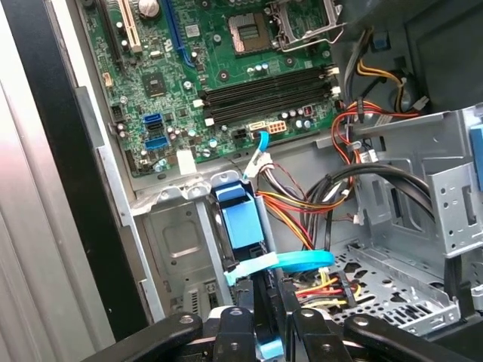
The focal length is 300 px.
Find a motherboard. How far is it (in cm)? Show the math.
Pixel: (198, 77)
Opposite edges: (105, 89), (329, 50)
Apparent size = sqrt((329 - 105)**2 + (89 - 50)**2) = 227 px
Real size ~ 24.8 cm
Depth = focal length * real size / apparent size = 300 * 24.8 / 227 = 32.8 cm
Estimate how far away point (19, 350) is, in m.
0.317
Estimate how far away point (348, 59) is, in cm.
35.0
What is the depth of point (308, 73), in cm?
33.2
